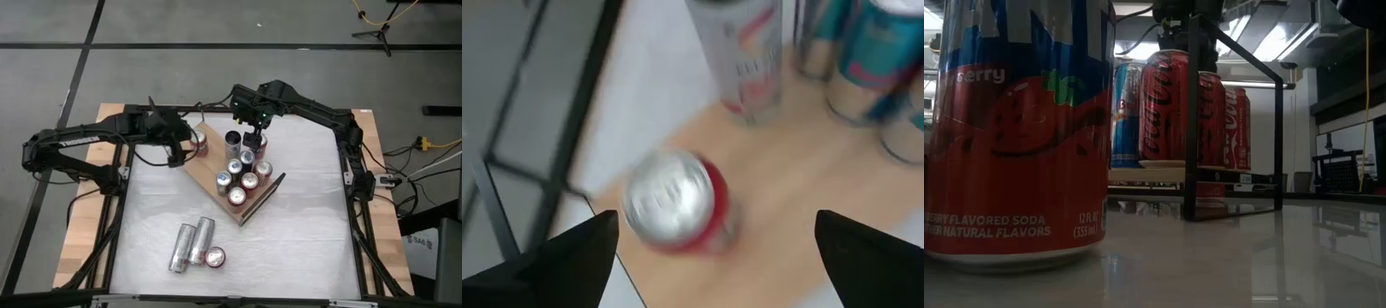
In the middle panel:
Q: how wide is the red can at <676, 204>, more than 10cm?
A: no
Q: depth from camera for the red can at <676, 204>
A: 162mm
